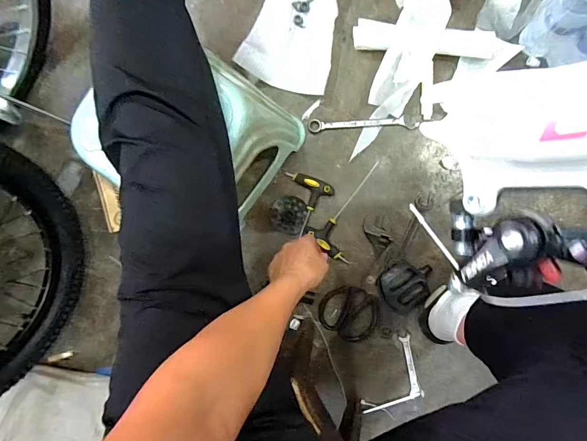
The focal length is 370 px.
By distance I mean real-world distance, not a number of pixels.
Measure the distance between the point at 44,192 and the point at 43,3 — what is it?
0.337 metres

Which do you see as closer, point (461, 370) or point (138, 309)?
point (138, 309)

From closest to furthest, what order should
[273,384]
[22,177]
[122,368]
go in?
[122,368] < [273,384] < [22,177]

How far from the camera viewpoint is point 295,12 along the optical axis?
2.326 ft

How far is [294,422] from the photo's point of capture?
1.468 feet

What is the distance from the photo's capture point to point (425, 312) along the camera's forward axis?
695 millimetres

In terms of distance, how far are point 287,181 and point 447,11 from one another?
41.2cm

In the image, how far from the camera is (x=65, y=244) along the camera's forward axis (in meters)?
0.780

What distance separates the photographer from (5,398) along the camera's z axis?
794mm

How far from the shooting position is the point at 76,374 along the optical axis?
2.639 feet

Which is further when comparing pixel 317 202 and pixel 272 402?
pixel 317 202

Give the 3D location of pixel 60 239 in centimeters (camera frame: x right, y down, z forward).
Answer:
(-43.2, 3.6, 76.8)

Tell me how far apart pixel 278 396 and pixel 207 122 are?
35.3 centimetres

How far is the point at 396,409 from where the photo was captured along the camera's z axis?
2.425 feet

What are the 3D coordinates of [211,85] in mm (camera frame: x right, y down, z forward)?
(-105, -179, 512)

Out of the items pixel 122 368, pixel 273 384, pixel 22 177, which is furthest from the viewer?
pixel 22 177

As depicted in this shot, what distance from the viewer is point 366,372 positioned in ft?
2.469

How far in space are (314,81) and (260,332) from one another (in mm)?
507

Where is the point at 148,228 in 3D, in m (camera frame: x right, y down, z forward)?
(-0.156, 0.009, 0.435)

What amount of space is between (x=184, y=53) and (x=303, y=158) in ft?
0.996

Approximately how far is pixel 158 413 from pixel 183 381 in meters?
0.031

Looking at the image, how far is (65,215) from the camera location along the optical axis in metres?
0.763

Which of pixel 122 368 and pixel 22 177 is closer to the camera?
pixel 122 368
